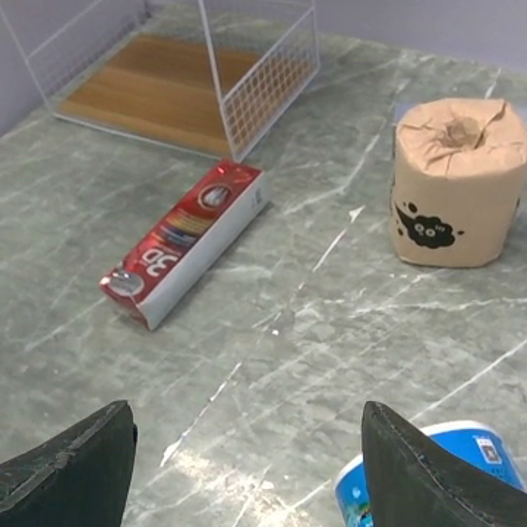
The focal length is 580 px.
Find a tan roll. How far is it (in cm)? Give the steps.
Location: (464, 151)
Edges: (456, 265), (466, 100)
Size in the image = √((466 − 456)² + (265 − 100)²) = 165 px
Real size ≈ 13.8 cm
Depth = focal length × real size ÷ size in the image = 580 × 13.8 ÷ 165 = 48.5 cm
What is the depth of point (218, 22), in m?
0.846
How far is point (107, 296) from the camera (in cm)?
57.9
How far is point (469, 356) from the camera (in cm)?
47.7
